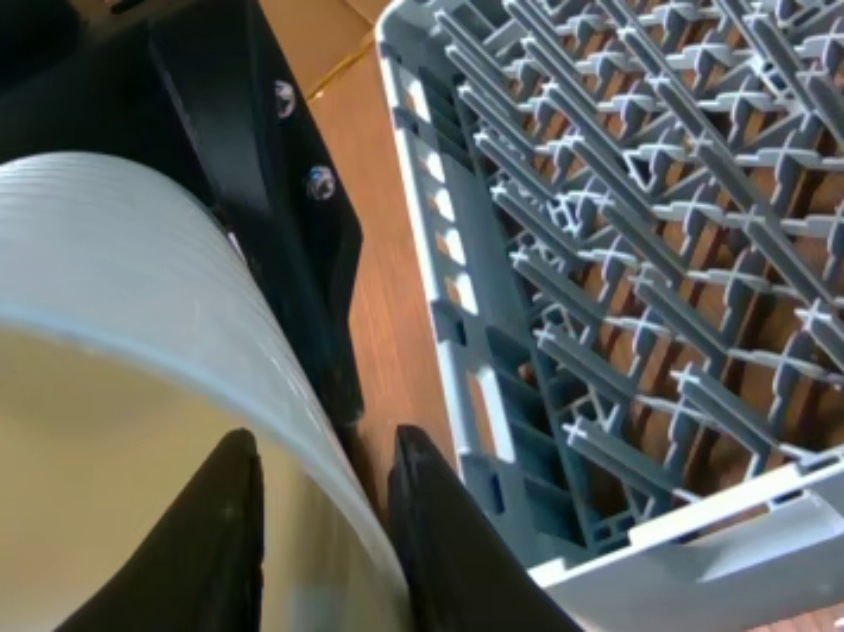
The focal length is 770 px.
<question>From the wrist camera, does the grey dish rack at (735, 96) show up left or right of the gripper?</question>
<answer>right</answer>
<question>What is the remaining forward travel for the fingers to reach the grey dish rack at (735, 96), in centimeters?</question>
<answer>about 36.8 centimeters</answer>
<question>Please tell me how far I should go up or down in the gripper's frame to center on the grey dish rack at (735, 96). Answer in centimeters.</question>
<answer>5.5 centimeters down</answer>
